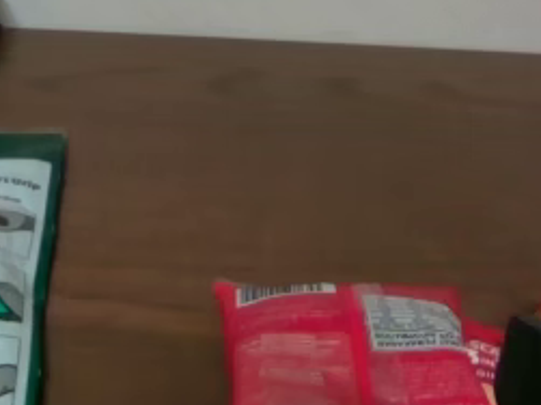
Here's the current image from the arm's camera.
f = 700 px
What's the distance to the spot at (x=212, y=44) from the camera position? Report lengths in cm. About 58.8 cm.
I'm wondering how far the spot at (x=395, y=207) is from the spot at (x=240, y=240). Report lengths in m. About 0.098 m.
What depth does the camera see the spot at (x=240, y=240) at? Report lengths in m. About 0.388 m.
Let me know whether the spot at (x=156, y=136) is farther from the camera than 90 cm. No.
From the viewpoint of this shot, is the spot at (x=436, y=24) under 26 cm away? No.
